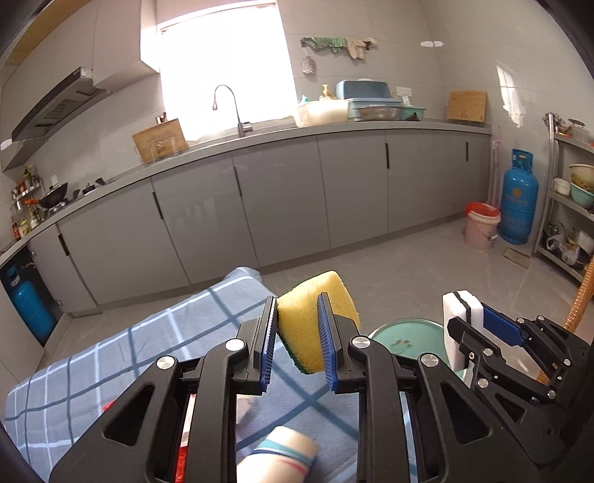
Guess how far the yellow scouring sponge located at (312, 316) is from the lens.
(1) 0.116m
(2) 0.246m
1

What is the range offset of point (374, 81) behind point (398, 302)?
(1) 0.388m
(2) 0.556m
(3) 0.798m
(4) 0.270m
4

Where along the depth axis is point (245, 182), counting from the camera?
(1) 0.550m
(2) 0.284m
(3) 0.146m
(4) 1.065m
4

